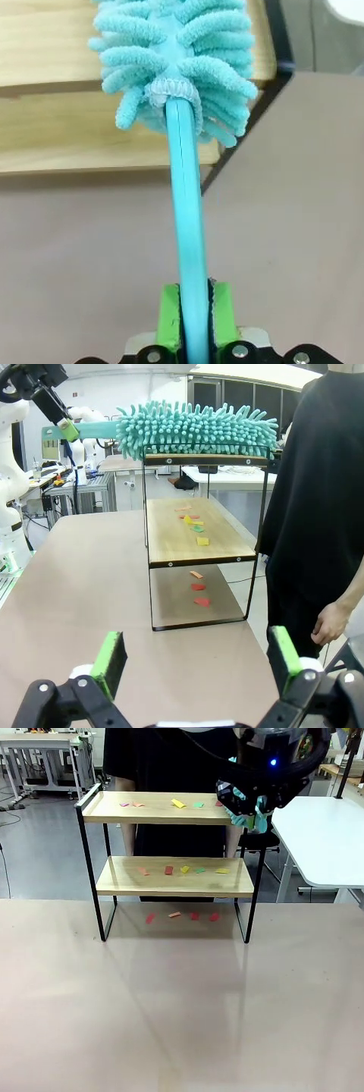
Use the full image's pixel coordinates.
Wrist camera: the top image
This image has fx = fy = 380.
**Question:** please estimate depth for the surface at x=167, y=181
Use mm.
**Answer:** 550

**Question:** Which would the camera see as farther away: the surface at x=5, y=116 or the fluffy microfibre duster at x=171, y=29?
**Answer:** surface at x=5, y=116

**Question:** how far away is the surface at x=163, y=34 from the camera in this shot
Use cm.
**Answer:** 14.1

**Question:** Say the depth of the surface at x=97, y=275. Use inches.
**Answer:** 20.0

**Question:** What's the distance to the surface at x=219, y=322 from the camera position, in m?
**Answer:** 0.122

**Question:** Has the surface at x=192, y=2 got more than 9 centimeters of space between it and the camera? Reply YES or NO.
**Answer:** YES

